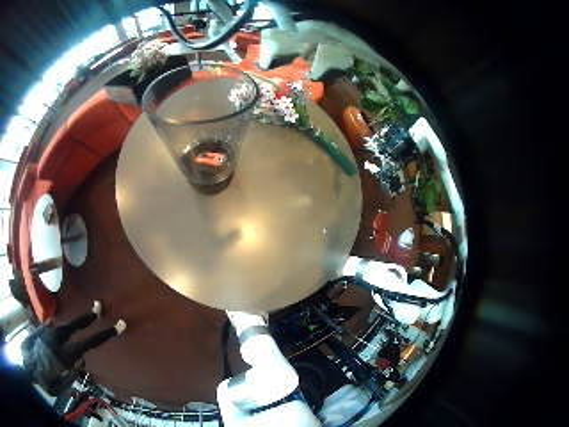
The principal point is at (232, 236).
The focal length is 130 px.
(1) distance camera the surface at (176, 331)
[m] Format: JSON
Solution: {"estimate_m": 1.074}
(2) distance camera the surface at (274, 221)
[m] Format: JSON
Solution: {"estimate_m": 0.358}
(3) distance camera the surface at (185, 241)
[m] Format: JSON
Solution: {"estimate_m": 0.331}
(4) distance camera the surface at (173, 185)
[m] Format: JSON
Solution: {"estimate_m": 0.317}
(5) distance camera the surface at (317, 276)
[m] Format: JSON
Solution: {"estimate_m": 0.390}
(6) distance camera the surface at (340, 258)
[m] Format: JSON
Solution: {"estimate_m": 0.400}
